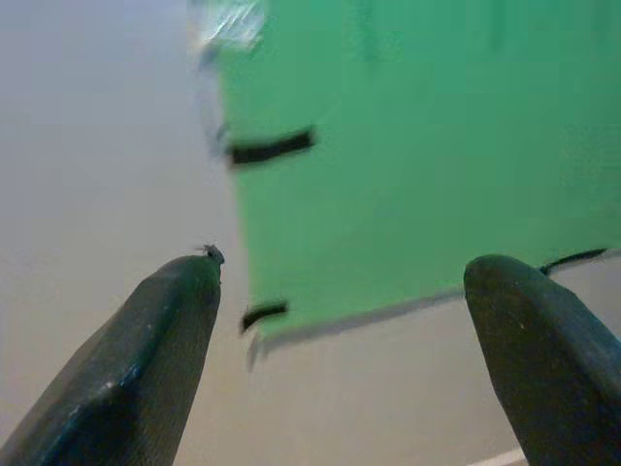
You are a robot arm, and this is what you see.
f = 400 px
Prompt: Relative to the camera, is the spot at pixel column 304, row 201 farther off than the spot at pixel column 507, row 344?
Response: Yes.

Prompt: Report the depth value at the spot at pixel column 265, row 173.
Response: Roughly 11.8 inches.

Prompt: Estimate the depth separation of the spot at pixel column 345, row 137 relative to the spot at pixel column 147, row 289.
Response: Roughly 8.9 inches.

Prompt: How far apart are the spot at pixel column 573, row 316 and the spot at pixel column 147, row 289 in real space, point to point?
Response: Roughly 3.0 inches.

Prompt: In this image, which is closer: the spot at pixel column 573, row 316 or the spot at pixel column 238, row 188?
Response: The spot at pixel column 573, row 316.

Prompt: Distance, the spot at pixel column 265, row 173 to the spot at pixel column 507, row 344?
Response: Roughly 9.6 inches.

